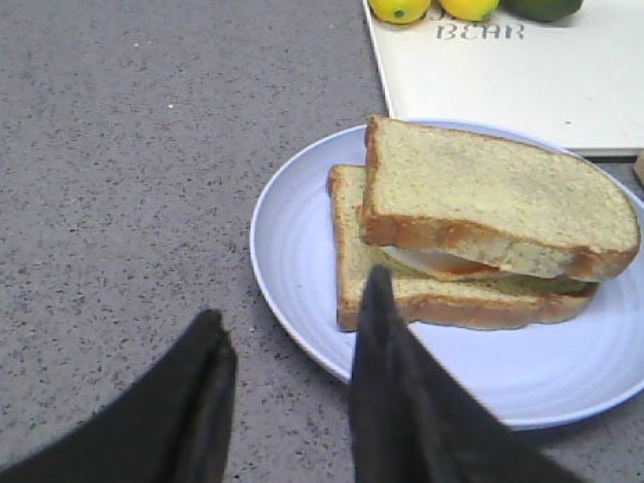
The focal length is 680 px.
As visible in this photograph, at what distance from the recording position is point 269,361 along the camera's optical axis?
33.9 cm

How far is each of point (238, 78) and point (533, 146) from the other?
0.245m

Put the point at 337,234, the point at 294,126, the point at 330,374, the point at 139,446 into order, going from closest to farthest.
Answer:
1. the point at 139,446
2. the point at 330,374
3. the point at 337,234
4. the point at 294,126

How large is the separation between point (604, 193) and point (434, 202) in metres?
0.105

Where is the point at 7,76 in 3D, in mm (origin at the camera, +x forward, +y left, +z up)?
(524, 247, 129)

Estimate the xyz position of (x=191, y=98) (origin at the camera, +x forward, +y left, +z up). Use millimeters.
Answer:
(513, 100, 109)

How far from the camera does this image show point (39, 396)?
0.319 metres

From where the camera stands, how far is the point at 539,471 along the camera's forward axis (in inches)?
2.97

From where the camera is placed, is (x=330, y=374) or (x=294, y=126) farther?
(x=294, y=126)

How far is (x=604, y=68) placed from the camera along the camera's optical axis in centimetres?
56.5

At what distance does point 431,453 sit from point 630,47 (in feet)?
1.982

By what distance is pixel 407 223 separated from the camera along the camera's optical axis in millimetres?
323

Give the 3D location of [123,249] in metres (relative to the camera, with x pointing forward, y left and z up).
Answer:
(0.391, 0.115, -0.005)

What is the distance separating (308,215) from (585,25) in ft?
1.246

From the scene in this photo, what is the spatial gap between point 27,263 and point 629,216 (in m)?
0.327

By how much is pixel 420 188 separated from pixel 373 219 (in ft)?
0.129

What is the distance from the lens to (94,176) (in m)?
0.439

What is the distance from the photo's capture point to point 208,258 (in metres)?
0.389

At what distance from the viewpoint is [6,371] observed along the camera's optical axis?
328mm

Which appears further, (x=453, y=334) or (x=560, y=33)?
(x=560, y=33)

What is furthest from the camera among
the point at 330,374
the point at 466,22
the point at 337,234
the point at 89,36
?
the point at 466,22

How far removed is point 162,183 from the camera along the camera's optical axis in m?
0.437

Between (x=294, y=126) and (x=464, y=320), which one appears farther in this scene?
(x=294, y=126)
